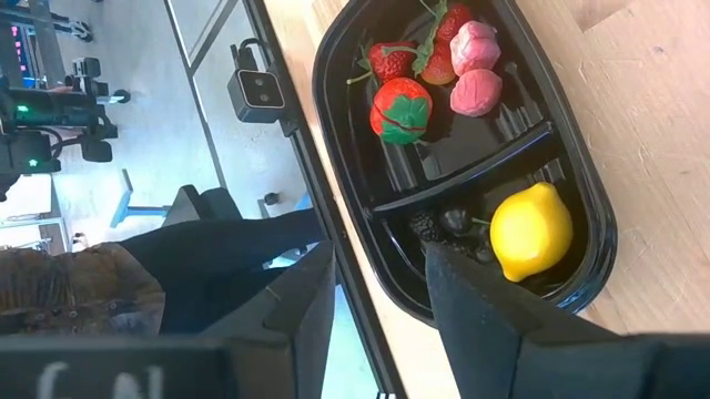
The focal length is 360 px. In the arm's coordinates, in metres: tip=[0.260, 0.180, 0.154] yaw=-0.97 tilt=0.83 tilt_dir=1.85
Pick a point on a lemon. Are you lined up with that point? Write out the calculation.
Lemon: at (530, 223)
Where the gripper would land, going straight down: (537, 215)
Offset right in the picture ≈ -0.002 m
Offset up in the picture ≈ -0.005 m
Picture right, in the arm's axes = (cos(yaw), sin(yaw)) = (cos(-0.97), sin(-0.97)) = (0.565, -0.825)
Picture up, in the arm's axes = (-sin(yaw), cos(yaw)) = (0.825, 0.565)
Move = offset right × picture right + offset up × picture up = -0.002 × (0.565, -0.825) + (-0.005) × (0.825, 0.565) = (-0.005, -0.001) m
New position = tip + move = (0.260, 0.180) + (-0.005, -0.001) = (0.255, 0.179) m
Length of the move = √((-0.005)² + (-0.001)²) = 0.005 m
Lined up (within 0.02 m)? 0.005 < 0.02, so yes
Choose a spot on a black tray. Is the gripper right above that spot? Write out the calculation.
Black tray: at (395, 188)
Where the gripper would land, going straight down: (537, 215)
Offset right in the picture ≈ -0.114 m
Offset up in the picture ≈ 0.005 m
Picture right, in the arm's axes = (cos(yaw), sin(yaw)) = (cos(-0.97), sin(-0.97)) = (0.565, -0.825)
Picture up, in the arm's axes = (-sin(yaw), cos(yaw)) = (0.825, 0.565)
Move = offset right × picture right + offset up × picture up = -0.114 × (0.565, -0.825) + 0.005 × (0.825, 0.565) = (-0.060, 0.097) m
New position = tip + move = (0.260, 0.180) + (-0.060, 0.097) = (0.200, 0.277) m
Length of the move = √((-0.060)² + 0.097²) = 0.114 m
Lined up (within 0.02 m)? 0.114 ≥ 0.02, so no
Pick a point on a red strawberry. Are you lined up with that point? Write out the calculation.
Red strawberry: at (437, 73)
Where the gripper would land, going straight down: (537, 215)
Offset right in the picture ≈ -0.075 m
Offset up in the picture ≈ 0.087 m
Picture right, in the arm's axes = (cos(yaw), sin(yaw)) = (cos(-0.97), sin(-0.97)) = (0.565, -0.825)
Picture up, in the arm's axes = (-sin(yaw), cos(yaw)) = (0.825, 0.565)
Move = offset right × picture right + offset up × picture up = -0.075 × (0.565, -0.825) + 0.087 × (0.825, 0.565) = (0.029, 0.111) m
New position = tip + move = (0.260, 0.180) + (0.029, 0.111) = (0.289, 0.291) m
Length of the move = √(0.029² + 0.111²) = 0.115 m
Lined up (within 0.02 m)? 0.115 ≥ 0.02, so no
